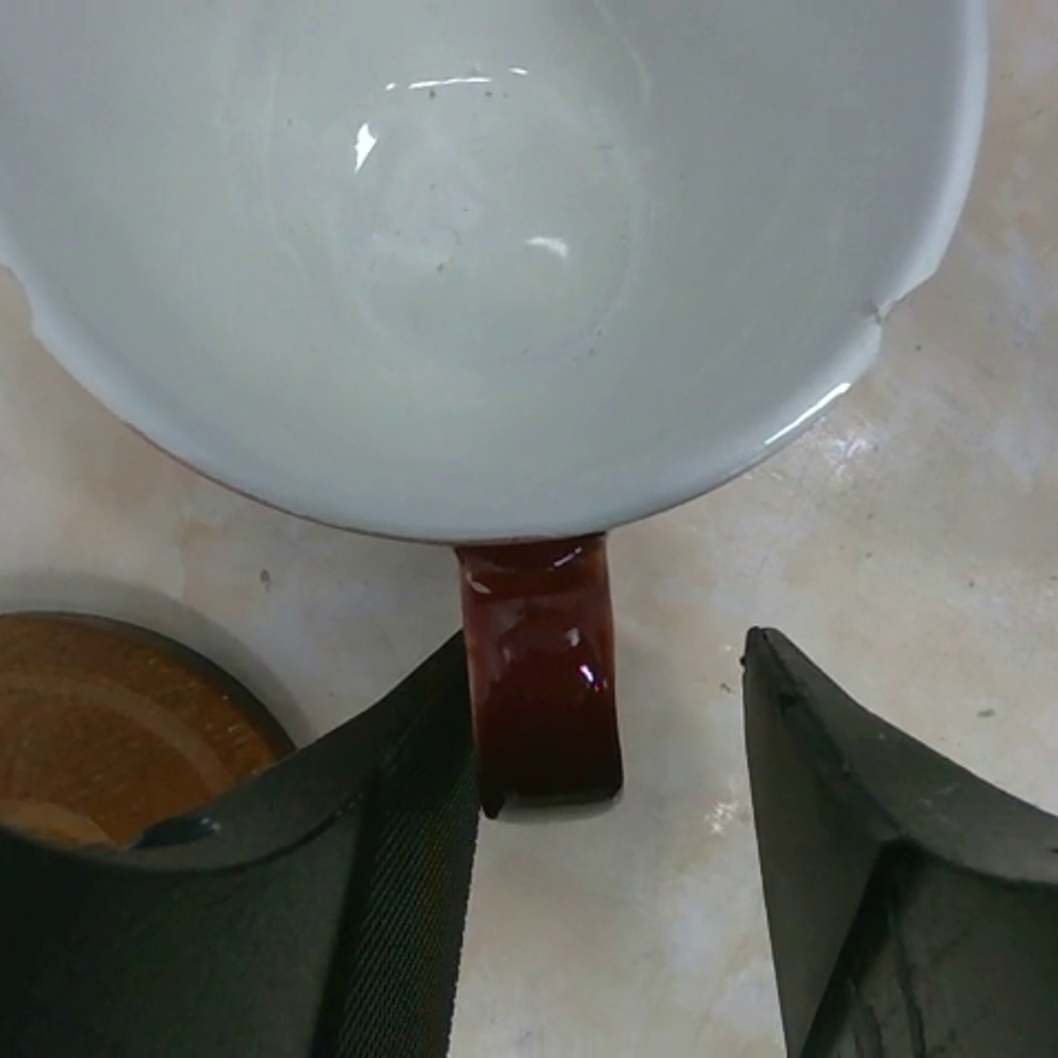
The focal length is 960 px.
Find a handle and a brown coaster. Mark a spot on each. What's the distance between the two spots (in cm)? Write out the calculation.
Handle: pixel (534, 585), depth ≈ 10.4 cm
Brown coaster: pixel (47, 717), depth ≈ 16.9 cm
Difference in the image plane ≈ 9.7 cm
Depth difference = 16.9 - 10.4 = 6.5 cm
Straight-line distance = √(difference in the image plane² + depth difference²) = √(9.7² + 6.5²) = 11.7 cm
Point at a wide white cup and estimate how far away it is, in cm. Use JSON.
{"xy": [468, 258], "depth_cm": 14.9}
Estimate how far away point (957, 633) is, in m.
0.193
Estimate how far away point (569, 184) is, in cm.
14.8
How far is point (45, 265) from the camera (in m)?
0.097
